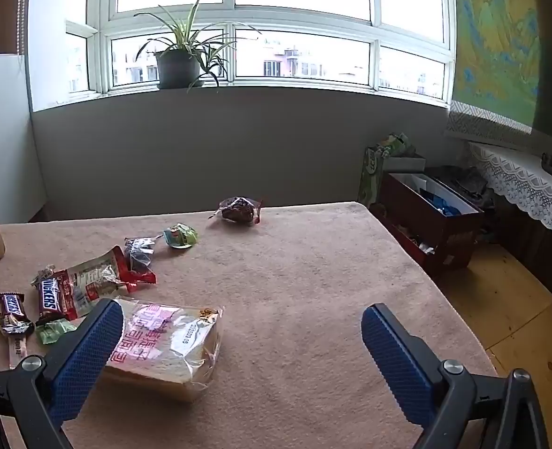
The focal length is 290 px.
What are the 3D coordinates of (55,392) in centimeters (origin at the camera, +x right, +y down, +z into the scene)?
(-5.6, 4.6, 5.0)

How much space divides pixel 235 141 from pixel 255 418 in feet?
2.548

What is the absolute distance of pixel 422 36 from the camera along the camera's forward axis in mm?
1486

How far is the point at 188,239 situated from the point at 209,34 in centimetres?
139.7

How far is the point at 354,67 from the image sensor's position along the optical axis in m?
1.557

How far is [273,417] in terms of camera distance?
0.179 m

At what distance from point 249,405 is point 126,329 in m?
0.114

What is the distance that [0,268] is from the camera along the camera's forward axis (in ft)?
0.900

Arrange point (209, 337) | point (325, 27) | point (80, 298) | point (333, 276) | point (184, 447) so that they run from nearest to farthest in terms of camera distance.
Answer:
point (184, 447)
point (209, 337)
point (80, 298)
point (333, 276)
point (325, 27)

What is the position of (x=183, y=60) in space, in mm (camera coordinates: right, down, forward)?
(-252, -470, 698)

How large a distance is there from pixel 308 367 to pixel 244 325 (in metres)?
0.073

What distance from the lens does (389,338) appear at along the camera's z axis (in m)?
0.088

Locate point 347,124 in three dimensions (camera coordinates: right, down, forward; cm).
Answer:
(24.3, -32.6, 89.8)

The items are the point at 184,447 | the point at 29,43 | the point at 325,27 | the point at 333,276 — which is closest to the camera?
the point at 184,447

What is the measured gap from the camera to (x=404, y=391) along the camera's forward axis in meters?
0.073

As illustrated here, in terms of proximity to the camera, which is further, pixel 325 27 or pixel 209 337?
pixel 325 27

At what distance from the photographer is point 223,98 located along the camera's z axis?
0.772 metres

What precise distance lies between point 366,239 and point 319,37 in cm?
150.7

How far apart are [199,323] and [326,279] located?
0.168m

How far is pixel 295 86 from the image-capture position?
805mm

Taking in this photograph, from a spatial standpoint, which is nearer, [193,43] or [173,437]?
[173,437]

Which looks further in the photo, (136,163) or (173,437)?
(136,163)

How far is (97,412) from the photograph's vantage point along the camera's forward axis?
6.13 inches
